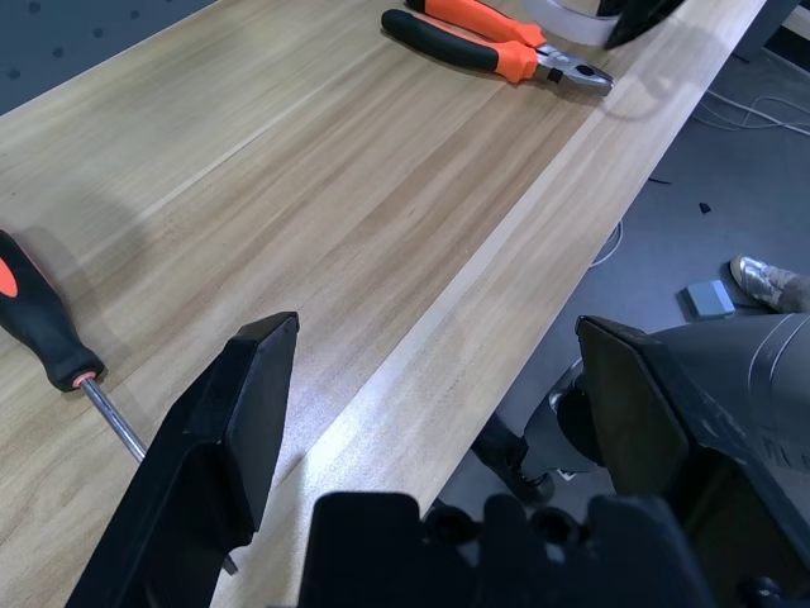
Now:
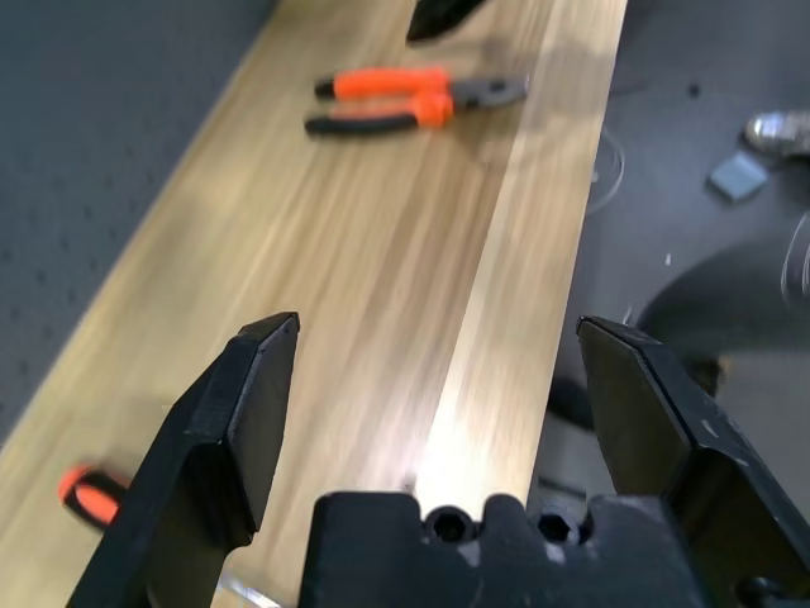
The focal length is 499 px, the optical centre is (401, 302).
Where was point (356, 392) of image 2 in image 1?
[329, 283]
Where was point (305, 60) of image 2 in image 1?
out of view
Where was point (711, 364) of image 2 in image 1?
hidden
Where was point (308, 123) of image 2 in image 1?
[389, 13]
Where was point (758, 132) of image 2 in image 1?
[743, 268]
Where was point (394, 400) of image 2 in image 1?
[365, 308]
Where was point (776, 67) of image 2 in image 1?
[777, 222]
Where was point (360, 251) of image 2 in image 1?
[389, 155]
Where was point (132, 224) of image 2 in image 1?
[160, 19]
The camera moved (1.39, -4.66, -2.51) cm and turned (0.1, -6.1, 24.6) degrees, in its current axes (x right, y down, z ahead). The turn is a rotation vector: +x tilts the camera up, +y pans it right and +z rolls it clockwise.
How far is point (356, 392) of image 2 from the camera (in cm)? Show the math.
Match in image 1: (329, 283)
Lens distortion: small
With the camera's turn undone = (329, 283) rotated by (-0.1, 6.1, -24.6) degrees = (380, 304)
Disparity in y = 304 - 392 = -88 px
Pixels from centre = 304 - 302 = 2 px
Depth = (focal length × move down - pixels from centre × move ahead) / disparity = (499 × (-4.66) - 2 × (-2.51)) / (-88) = (-2325.34 - (-5.02)) / (-88) = -2320.32 / (-88) = 26.4 cm
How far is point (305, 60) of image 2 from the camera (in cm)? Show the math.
Match in image 1: out of view, so can't triangulate
Estimated depth ≈ 39.2 cm
